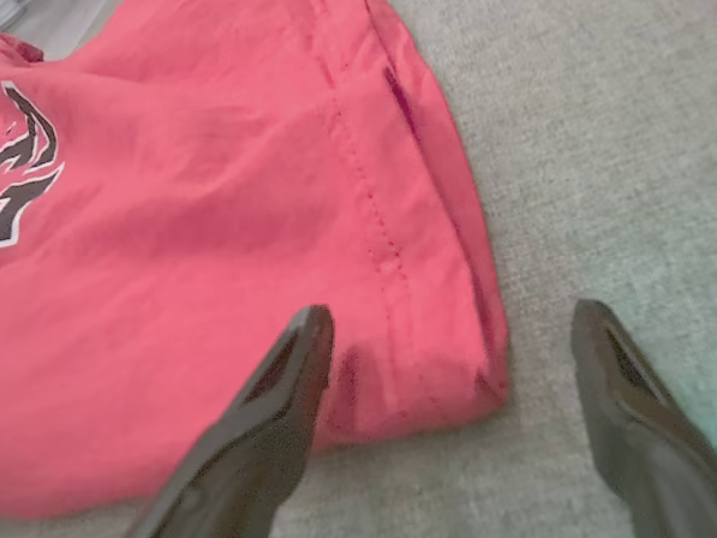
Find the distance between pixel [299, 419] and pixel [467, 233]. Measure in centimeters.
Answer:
5.1 cm
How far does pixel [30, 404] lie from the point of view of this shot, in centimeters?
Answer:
14.2 cm
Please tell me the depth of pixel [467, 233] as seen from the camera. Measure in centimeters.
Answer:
11.7 cm
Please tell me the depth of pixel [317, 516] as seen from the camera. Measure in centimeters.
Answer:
10.0 cm
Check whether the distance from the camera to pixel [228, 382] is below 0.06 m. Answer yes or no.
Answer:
no
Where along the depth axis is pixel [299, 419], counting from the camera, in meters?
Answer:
0.088 m
